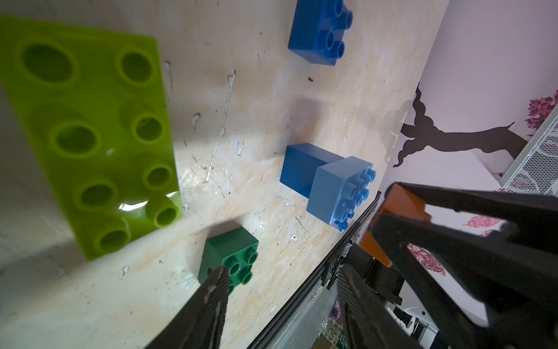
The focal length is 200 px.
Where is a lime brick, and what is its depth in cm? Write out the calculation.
Location: (80, 78)
Edge pixels: (72, 26), (109, 252)
Apparent span = sqrt((109 - 72)^2 + (252 - 26)^2) = 229 px
Actual span ≈ 5.9 cm
Depth = focal length * actual span / apparent span = 200 * 5.9 / 229 = 5.2 cm
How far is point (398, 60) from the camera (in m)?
0.31
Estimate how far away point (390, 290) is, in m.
0.37
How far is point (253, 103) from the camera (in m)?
0.12
